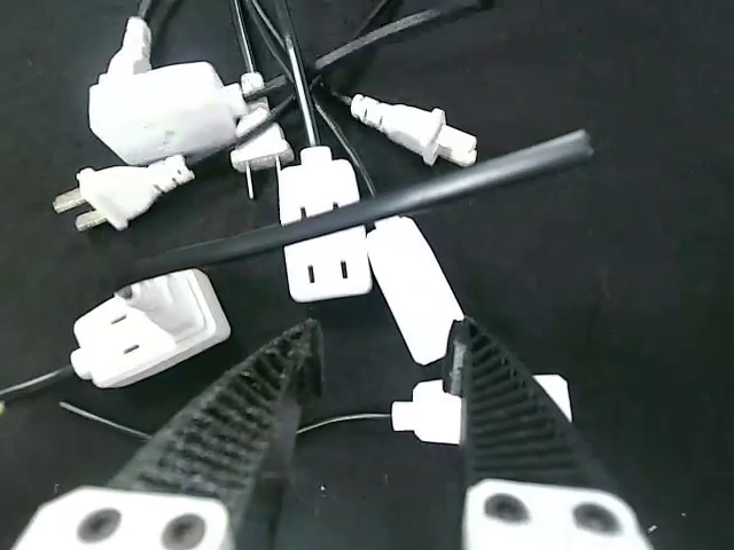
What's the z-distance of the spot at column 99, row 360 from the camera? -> 7 inches
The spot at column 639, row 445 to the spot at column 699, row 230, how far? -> 3 inches
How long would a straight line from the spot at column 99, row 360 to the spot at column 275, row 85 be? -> 5 inches
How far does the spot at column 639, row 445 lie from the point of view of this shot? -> 7 inches
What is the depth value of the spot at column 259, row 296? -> 8 inches
